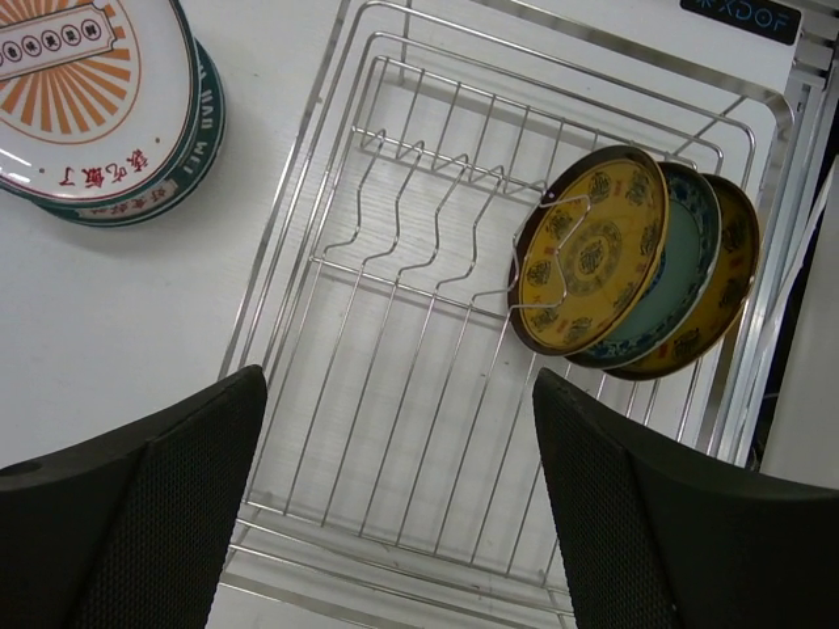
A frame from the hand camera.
Say whether the white sunburst plate seen at (100,72) appears up or down from the teal plate seen at (691,248) in the image.
[A] down
[B] up
B
To bring the yellow plate seen at (610,256) over to the white sunburst plate seen at (100,72), does the robot need to move it down or up in the image?
[A] up
[B] down
A
Moving left or right — which one takes the gripper away from the yellow plate seen at (610,256)?
[A] left
[B] right
A
Taking the teal plate seen at (691,248) as the fixed target, in which direction, right or left, must the white sunburst plate seen at (100,72) travel within the frame?
[A] right
[B] left
A
